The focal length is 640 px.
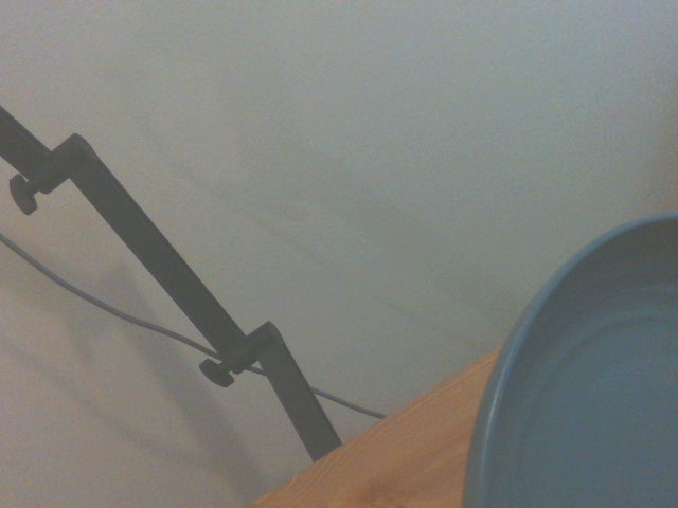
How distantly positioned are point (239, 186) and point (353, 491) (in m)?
0.35

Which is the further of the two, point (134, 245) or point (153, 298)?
point (153, 298)

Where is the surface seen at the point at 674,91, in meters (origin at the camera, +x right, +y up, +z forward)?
(0.370, 0.187, 0.707)

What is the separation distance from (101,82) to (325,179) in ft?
0.77

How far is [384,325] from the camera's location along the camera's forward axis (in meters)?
0.78

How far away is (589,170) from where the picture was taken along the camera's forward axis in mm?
734

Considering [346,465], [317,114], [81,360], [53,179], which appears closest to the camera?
[346,465]

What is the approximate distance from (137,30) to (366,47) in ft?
0.70

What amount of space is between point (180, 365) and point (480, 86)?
0.46 metres

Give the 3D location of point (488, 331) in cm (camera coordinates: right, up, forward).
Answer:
(19.5, -9.0, 82.1)

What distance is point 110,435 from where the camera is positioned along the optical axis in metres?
0.79

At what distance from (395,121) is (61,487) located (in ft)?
2.00

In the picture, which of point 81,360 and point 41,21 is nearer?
point 41,21

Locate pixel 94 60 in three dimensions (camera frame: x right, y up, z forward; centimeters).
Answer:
(-21.7, 18.2, 58.3)

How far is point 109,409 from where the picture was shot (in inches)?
30.45

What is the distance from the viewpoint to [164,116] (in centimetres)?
61.8

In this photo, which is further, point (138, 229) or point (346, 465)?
point (138, 229)

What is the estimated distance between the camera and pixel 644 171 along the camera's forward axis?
748 millimetres

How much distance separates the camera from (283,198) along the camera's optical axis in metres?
0.68

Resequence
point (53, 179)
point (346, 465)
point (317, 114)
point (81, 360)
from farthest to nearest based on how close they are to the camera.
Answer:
point (81, 360) > point (317, 114) > point (53, 179) > point (346, 465)

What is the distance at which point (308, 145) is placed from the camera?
2.157ft

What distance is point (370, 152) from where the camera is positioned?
26.53 inches

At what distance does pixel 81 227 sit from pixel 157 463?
1.105 ft
